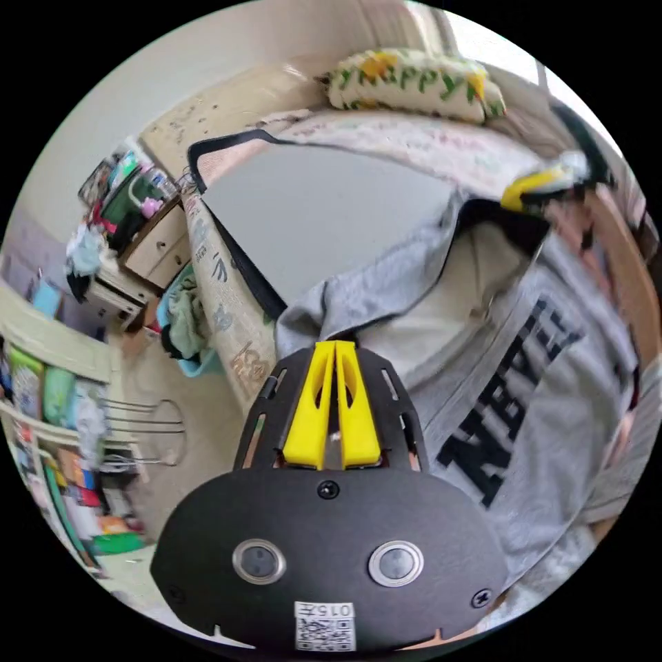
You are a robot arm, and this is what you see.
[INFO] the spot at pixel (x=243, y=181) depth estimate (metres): 0.521
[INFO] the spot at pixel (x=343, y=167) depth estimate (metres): 0.401
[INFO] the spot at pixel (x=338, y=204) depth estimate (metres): 0.341
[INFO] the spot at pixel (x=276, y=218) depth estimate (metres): 0.371
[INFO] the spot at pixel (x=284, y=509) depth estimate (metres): 0.039
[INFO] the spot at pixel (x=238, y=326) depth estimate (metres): 0.325
